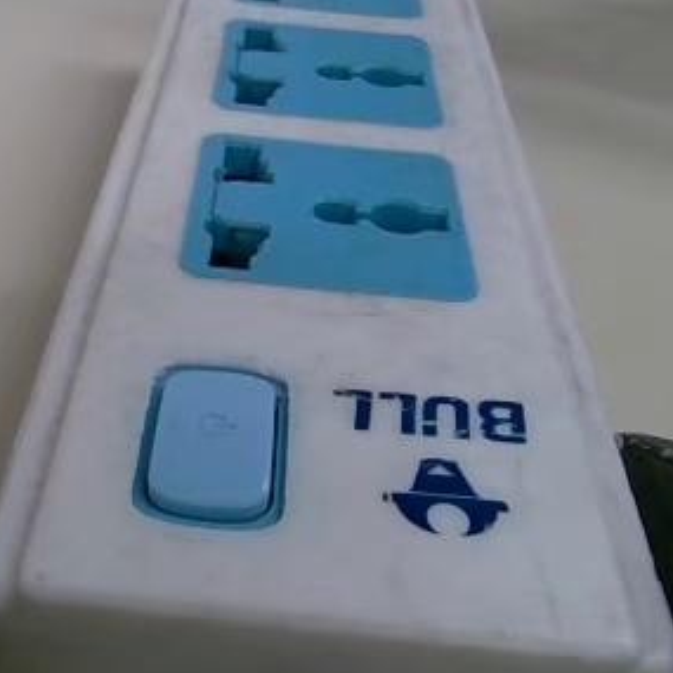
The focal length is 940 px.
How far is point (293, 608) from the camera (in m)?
0.071
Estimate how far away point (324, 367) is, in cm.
9.0
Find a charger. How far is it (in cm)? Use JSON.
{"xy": [312, 563], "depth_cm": 7.4}
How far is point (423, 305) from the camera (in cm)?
9.8
